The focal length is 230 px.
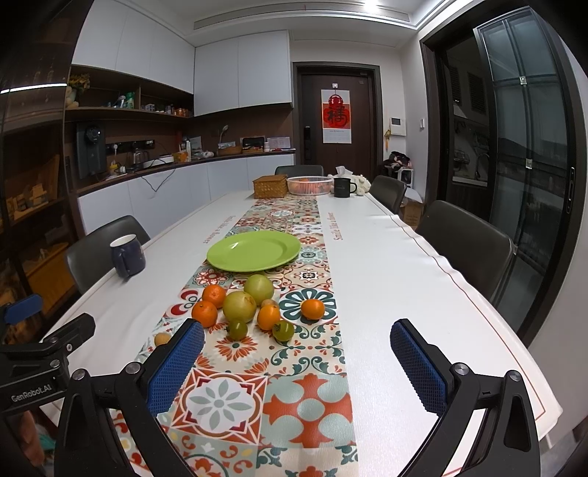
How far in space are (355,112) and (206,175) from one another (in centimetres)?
180.0

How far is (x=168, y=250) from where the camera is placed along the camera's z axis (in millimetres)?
580

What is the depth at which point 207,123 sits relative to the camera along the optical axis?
83.24 inches

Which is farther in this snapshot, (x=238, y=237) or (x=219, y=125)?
(x=219, y=125)

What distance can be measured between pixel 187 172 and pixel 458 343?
2.010m

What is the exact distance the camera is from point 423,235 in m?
0.608

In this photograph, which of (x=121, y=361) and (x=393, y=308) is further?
(x=393, y=308)

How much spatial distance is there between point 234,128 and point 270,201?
1.678 metres

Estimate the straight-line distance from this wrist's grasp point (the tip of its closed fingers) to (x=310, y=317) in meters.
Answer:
0.192

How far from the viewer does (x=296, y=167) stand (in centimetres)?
159.1

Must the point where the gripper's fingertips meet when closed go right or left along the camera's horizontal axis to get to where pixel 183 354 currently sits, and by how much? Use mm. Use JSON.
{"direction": "left", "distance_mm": 51}

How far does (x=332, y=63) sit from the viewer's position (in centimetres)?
179.4

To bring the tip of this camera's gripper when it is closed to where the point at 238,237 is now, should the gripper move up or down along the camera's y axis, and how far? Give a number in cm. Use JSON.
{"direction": "up", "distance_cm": 7.8}

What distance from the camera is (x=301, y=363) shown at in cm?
25.1

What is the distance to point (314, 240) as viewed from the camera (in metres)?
0.596

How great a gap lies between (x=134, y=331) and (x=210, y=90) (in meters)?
2.356

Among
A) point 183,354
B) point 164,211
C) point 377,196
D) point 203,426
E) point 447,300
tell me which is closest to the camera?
point 183,354

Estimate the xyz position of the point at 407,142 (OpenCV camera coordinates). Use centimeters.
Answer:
(121.2, -121.4, 206.9)

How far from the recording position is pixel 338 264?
47.3 cm

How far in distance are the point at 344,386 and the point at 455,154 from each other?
2874mm

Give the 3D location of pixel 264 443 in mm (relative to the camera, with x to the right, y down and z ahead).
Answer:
(-32, 180, 155)

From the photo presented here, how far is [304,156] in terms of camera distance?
2448 mm

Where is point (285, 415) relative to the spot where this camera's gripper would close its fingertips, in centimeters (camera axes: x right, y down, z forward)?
(-1.3, 12.9, 5.7)

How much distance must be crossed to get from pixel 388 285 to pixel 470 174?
280.8 cm

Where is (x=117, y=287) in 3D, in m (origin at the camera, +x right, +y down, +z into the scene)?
(-0.421, 0.081, 0.401)

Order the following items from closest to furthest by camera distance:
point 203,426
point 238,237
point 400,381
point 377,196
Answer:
point 203,426 < point 400,381 < point 238,237 < point 377,196
